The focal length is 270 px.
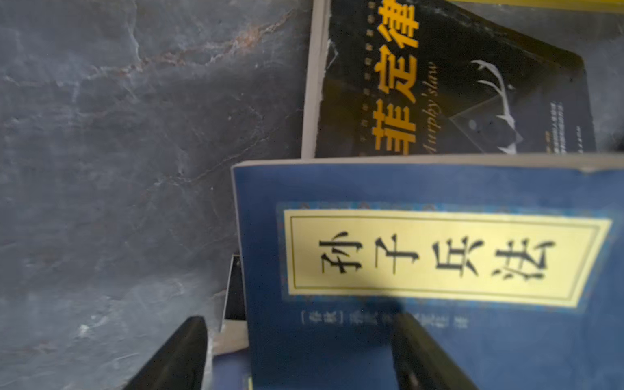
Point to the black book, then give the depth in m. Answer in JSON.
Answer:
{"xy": [448, 84], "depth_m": 0.167}

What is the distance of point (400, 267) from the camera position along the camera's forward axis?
0.094 metres

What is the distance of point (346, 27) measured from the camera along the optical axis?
0.141 metres

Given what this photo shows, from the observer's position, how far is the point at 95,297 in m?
0.140

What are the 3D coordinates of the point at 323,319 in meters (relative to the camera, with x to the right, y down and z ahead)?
(0.004, 0.042, 0.102)

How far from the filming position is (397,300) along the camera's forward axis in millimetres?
98

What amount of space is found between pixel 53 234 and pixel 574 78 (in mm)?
345

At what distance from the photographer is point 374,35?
0.149 meters

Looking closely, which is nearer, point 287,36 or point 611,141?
point 287,36

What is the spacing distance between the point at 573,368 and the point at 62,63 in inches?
9.72

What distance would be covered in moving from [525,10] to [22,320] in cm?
37.9

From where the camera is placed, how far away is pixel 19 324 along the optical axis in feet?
0.429

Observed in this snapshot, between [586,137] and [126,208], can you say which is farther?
[586,137]

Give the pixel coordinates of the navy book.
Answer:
(448, 350)

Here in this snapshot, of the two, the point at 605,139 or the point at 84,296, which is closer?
the point at 84,296

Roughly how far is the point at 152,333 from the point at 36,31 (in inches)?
6.30

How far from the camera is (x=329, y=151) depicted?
13.2cm

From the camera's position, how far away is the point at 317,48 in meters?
0.145

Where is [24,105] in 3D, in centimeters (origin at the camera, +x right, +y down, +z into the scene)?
(-14.6, -4.2, 12.7)
